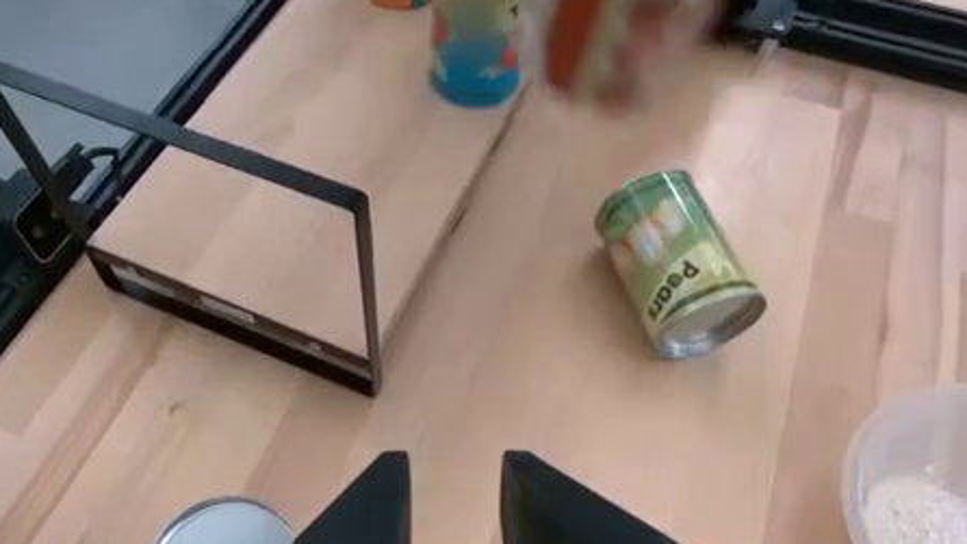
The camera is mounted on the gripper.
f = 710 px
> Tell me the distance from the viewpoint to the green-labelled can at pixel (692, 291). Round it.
Somewhere near 15 inches.
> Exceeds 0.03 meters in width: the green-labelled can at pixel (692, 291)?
Yes.
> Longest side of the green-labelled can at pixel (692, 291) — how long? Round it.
It measures roughly 5 inches.
